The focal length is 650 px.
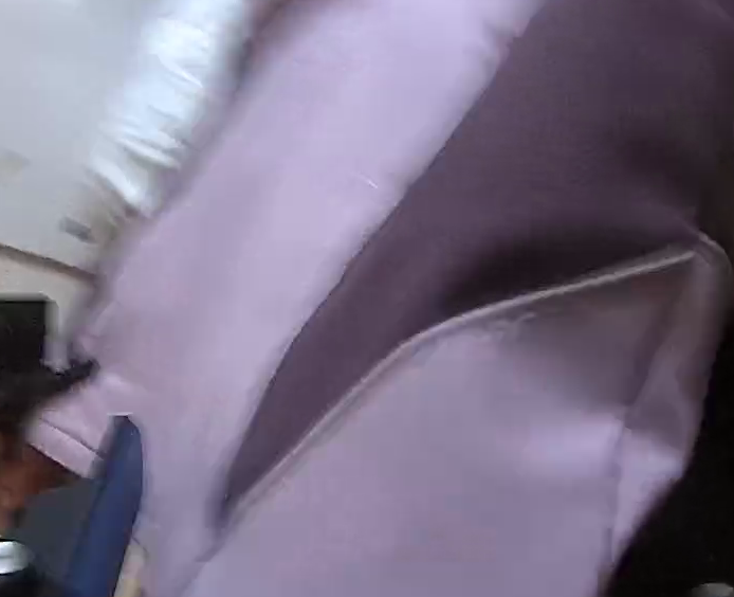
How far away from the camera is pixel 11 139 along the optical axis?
42.72 inches

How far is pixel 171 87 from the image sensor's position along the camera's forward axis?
0.800 m

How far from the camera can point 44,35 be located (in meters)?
1.099

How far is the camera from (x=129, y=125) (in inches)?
32.36

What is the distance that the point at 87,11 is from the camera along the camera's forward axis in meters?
1.130

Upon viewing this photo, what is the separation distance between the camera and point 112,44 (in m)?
1.156

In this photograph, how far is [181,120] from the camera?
779 millimetres

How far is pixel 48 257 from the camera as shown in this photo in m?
1.127

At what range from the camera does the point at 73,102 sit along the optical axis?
1135 millimetres
